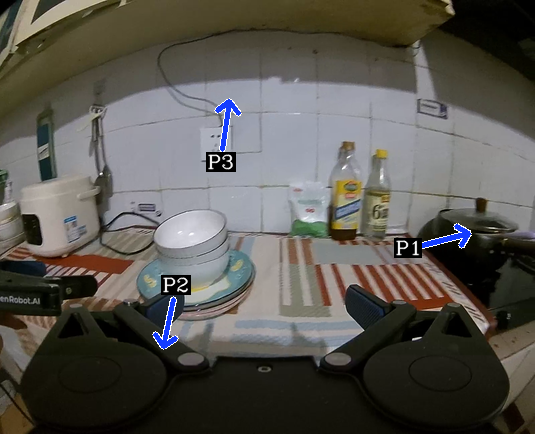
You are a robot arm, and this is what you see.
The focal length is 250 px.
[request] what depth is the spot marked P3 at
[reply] 0.597 m
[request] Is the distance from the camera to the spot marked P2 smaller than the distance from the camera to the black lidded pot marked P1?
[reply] Yes
